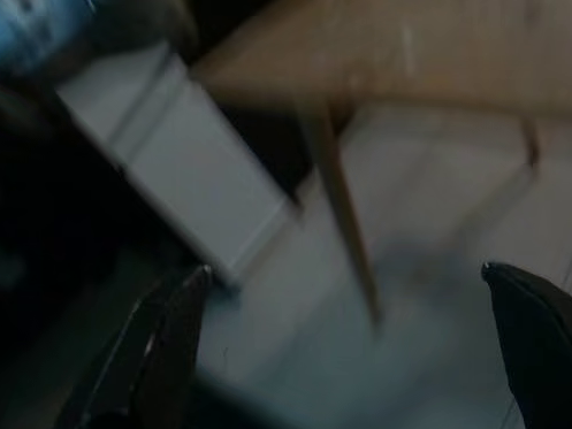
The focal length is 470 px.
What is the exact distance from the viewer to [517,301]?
9.3 centimetres

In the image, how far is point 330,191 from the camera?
0.81 m

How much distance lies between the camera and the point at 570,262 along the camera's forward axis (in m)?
0.92

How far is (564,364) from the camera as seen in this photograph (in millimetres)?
75

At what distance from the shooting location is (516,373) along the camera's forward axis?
0.09 m

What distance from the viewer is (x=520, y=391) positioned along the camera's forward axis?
0.09m

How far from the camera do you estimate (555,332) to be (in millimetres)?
77

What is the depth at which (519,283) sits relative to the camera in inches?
3.77

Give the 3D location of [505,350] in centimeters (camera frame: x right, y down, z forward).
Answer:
(4.9, 3.0, 10.0)

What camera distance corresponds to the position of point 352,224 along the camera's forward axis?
838 millimetres
